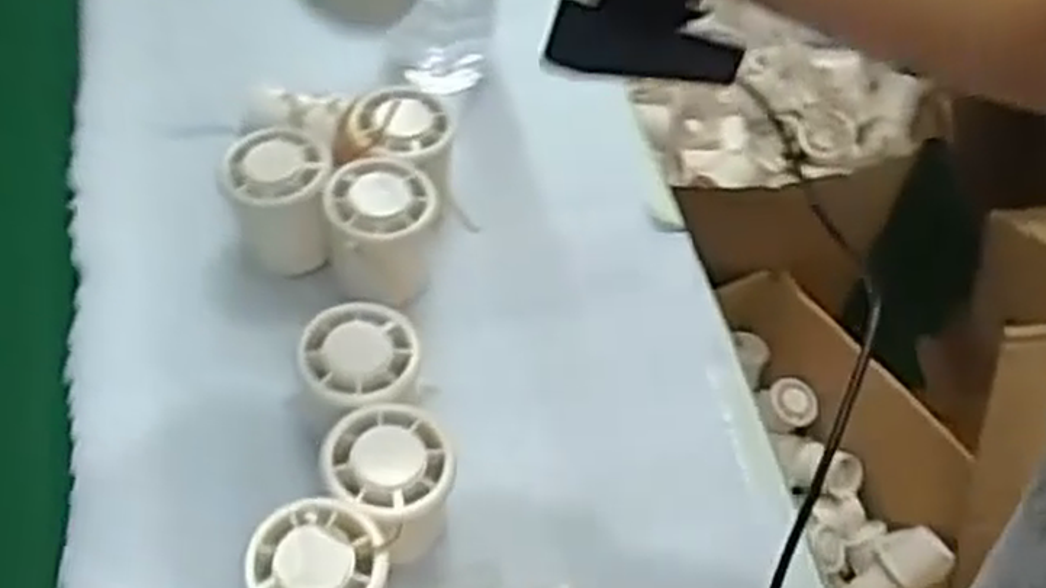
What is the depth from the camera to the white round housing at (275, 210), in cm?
56.3
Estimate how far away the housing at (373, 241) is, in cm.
55.3
